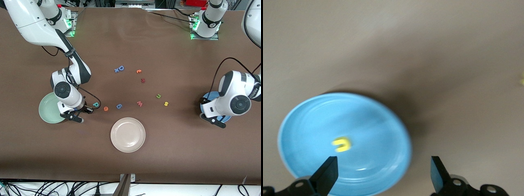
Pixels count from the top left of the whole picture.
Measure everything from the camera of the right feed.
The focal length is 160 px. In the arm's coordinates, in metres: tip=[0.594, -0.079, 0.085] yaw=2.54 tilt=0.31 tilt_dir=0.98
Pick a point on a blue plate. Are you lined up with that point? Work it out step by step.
Blue plate: at (381, 122)
Spot straight below the gripper: (387, 121)
Offset right in the image: about -0.010 m
Offset up in the image: about -0.005 m
Image right, in the arm's axes = (cos(yaw), sin(yaw)) = (cos(2.54), sin(2.54)) = (-0.824, 0.566)
Image up, in the arm's axes = (-sin(yaw), cos(yaw)) = (-0.566, -0.824)
Move = offset right * image right + offset up * image up = -0.010 * (-0.824, 0.566) + (-0.005) * (-0.566, -0.824) = (0.011, -0.002) m
Target = tip + move = (0.594, -0.079) + (0.011, -0.002) = (0.605, -0.081) m
Distance to move = sqrt(0.011^2 + (-0.002)^2) = 0.011 m
Lined up (within 0.02 m)? 0.011 < 0.02, so yes
